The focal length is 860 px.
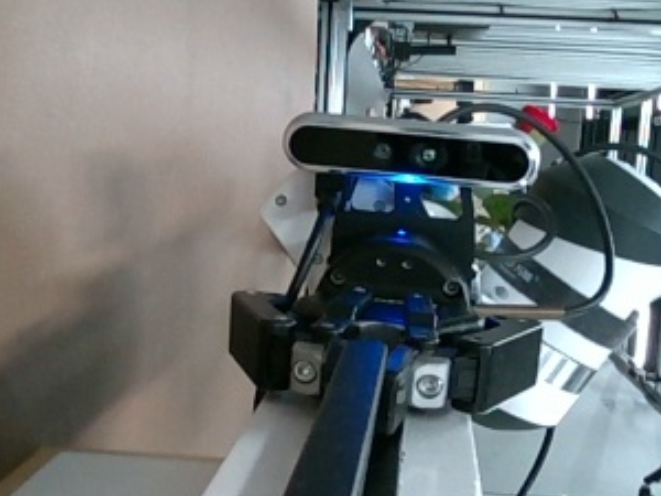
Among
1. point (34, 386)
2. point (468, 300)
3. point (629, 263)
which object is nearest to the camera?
point (468, 300)

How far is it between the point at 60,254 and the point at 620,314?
33.1 centimetres

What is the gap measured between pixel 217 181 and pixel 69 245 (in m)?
0.338

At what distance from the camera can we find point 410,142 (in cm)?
34.2

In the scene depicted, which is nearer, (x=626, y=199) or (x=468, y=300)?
(x=468, y=300)

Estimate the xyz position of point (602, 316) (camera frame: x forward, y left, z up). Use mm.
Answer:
(522, -168, -42)

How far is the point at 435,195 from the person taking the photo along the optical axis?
363mm

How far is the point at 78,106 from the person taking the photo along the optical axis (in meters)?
0.455

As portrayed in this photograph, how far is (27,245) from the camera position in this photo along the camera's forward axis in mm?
401

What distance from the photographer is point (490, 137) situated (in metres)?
0.338

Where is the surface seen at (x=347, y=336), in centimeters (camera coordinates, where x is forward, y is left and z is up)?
(29.1, -0.6, -3.0)

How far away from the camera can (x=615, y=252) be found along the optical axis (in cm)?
51.6

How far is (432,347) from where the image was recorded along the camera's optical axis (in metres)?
0.292

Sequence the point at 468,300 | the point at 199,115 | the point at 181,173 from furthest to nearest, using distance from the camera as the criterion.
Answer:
the point at 199,115 > the point at 181,173 > the point at 468,300

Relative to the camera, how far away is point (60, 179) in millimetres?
436

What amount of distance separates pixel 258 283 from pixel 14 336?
0.645 metres

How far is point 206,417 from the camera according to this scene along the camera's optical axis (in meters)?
0.776

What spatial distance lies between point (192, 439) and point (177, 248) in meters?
0.180

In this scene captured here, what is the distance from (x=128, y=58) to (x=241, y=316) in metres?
0.275

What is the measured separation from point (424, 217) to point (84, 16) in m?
0.226

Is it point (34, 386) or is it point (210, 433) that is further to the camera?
point (210, 433)

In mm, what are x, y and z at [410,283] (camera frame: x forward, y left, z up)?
(332, -31, -14)

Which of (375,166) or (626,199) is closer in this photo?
(375,166)
